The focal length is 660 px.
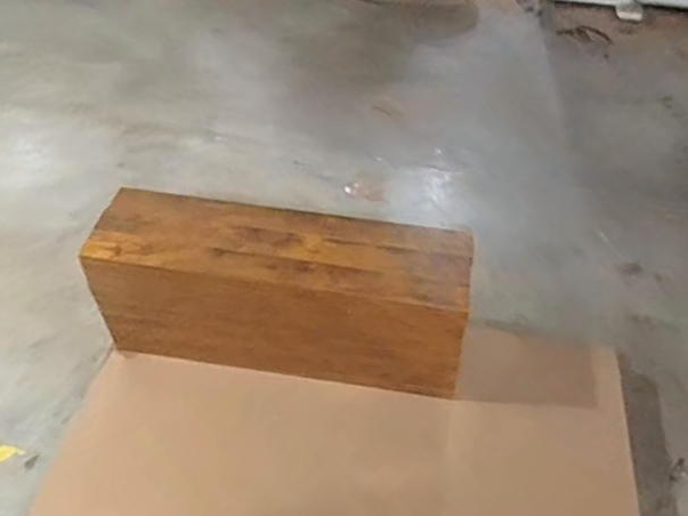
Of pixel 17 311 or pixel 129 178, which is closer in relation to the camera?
pixel 17 311

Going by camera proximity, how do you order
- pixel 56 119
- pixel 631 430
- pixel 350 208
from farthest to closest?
pixel 56 119
pixel 350 208
pixel 631 430

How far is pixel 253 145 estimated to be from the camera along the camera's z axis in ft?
7.329

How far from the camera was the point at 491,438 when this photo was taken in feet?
4.471

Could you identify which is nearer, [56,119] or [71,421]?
[71,421]

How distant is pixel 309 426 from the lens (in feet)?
4.228

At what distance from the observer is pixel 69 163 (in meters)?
2.205

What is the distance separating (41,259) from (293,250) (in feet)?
3.053

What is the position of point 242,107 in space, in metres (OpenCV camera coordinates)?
(-0.368, -0.543, 2.389)

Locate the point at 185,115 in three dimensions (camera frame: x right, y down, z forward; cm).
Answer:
(-58.5, -52.4, 243.4)

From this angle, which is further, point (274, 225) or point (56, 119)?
point (56, 119)

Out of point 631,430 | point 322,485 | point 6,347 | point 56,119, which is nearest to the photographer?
point 322,485

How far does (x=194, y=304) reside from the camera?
1343 millimetres

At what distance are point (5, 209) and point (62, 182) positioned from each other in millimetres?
188

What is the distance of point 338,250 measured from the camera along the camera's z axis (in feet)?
4.283

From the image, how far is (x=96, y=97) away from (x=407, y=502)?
2.002 metres

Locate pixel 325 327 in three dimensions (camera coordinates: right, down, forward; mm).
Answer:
(-37, 140, 1338)

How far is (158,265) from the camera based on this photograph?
127.6cm

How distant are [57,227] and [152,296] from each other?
0.791 m

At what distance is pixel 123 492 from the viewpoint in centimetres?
125.9

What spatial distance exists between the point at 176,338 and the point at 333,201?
32.73 inches

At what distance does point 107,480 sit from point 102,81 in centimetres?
181.6

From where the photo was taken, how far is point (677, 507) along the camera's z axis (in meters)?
1.378
